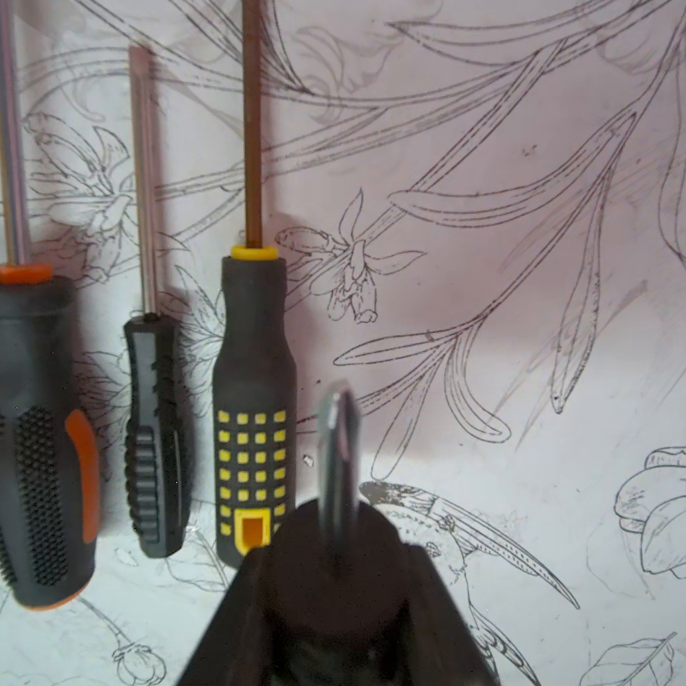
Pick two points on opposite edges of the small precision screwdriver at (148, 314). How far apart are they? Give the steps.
Actual size: about 14.3 cm
Edge pixels: (135, 46), (160, 557)
Size in pixels = sqrt((160 - 135)^2 + (557 - 46)^2) = 512 px
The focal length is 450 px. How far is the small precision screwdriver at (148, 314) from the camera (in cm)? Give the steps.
Distance = focal length * actual size / size in pixels = 450 * 14.3 / 512 = 12.6 cm
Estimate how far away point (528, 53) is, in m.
0.133
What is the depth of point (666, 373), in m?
0.164
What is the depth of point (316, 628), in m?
0.066
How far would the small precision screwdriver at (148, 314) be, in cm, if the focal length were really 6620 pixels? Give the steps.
Distance = focal length * actual size / size in pixels = 6620 * 14.3 / 512 = 184.9 cm
